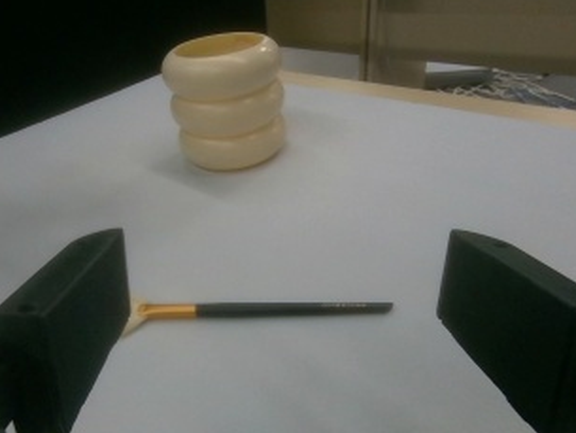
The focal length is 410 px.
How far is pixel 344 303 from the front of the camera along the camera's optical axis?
230mm

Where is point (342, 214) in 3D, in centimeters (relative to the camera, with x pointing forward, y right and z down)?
(30.4, 3.9, -0.1)

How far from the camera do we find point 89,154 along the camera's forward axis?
416 millimetres

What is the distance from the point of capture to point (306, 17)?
1630 millimetres

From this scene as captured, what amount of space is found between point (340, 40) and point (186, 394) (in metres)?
1.621

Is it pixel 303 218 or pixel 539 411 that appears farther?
pixel 303 218

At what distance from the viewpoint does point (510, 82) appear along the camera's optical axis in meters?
2.256

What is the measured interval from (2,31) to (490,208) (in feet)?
1.891

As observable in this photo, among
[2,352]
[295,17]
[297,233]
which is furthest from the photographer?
[295,17]

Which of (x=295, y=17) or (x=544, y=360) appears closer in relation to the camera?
(x=544, y=360)

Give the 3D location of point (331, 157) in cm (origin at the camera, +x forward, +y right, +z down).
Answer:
(37.3, 3.8, -5.2)

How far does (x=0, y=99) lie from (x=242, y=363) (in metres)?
0.505

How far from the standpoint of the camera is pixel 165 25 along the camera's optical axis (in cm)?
72.2

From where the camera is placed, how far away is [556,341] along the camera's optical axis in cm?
7.4

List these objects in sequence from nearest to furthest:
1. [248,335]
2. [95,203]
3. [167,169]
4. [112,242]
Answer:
[112,242] < [248,335] < [95,203] < [167,169]

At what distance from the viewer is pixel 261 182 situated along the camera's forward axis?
13.69 inches

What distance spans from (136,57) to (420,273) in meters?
0.616

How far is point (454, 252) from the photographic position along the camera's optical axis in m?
0.098

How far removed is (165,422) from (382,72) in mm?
1783

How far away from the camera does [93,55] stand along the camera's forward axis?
600mm

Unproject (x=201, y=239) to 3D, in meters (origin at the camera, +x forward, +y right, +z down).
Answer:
(0.291, -0.063, 0.016)

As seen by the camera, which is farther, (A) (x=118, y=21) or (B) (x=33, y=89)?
(A) (x=118, y=21)

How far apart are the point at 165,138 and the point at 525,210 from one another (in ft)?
1.099
